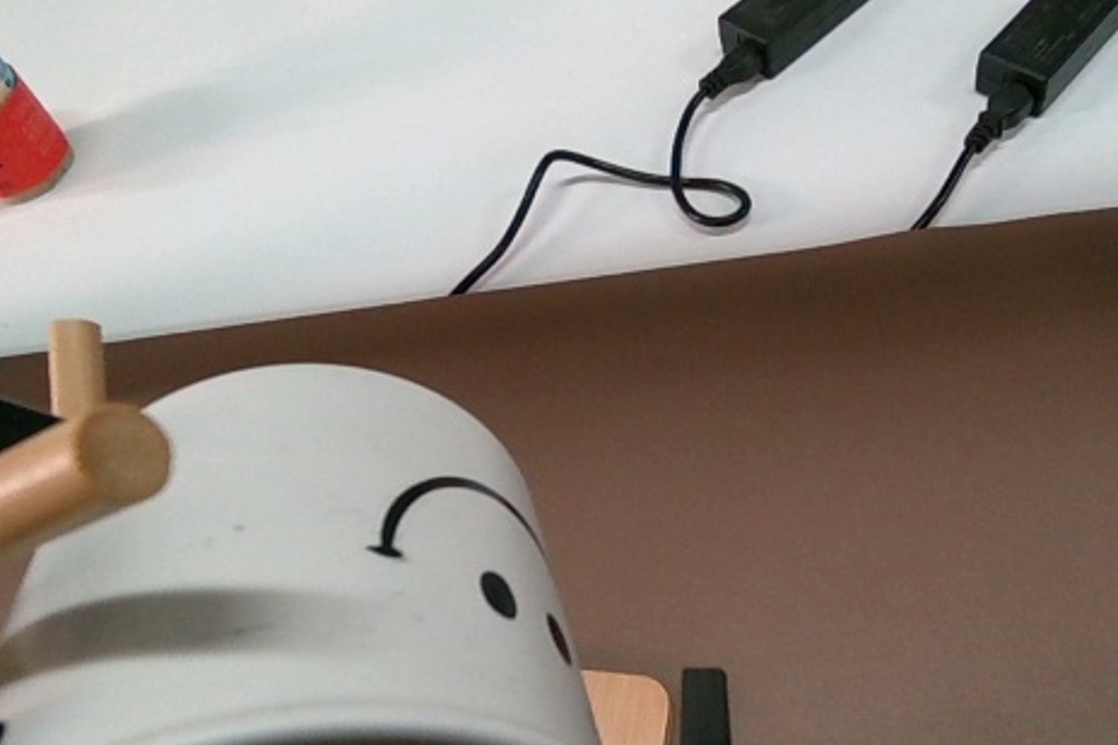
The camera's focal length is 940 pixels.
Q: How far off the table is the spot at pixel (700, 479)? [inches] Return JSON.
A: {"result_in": 0.0}
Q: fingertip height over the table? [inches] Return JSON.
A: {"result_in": 9.1}
